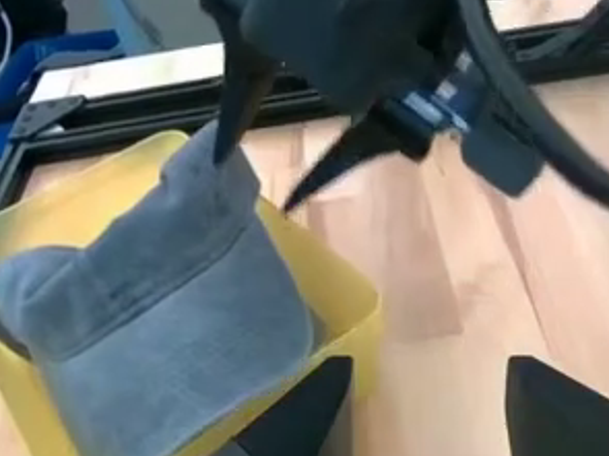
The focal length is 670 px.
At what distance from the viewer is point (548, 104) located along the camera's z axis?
1.885 feet

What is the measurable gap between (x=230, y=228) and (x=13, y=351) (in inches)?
5.79

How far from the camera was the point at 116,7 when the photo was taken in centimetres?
209.1

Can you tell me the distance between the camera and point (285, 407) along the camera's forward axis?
0.084m

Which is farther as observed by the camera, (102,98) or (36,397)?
(102,98)

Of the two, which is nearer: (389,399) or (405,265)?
(389,399)

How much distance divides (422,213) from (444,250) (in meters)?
0.045

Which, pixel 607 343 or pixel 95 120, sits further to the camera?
pixel 95 120

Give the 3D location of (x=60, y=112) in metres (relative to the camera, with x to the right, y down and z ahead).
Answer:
(-0.228, -0.108, 0.666)

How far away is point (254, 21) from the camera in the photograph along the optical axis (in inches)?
8.00

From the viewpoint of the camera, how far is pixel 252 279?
348 millimetres

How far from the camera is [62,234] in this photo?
51.2 cm

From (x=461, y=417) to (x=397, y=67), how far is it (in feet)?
0.762

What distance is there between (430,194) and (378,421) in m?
0.204

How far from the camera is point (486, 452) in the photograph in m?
0.343

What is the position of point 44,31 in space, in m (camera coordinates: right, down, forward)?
(-0.897, -0.679, 2.480)

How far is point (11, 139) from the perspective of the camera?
2.102 feet

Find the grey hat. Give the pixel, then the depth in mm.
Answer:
[153, 310], 346 mm
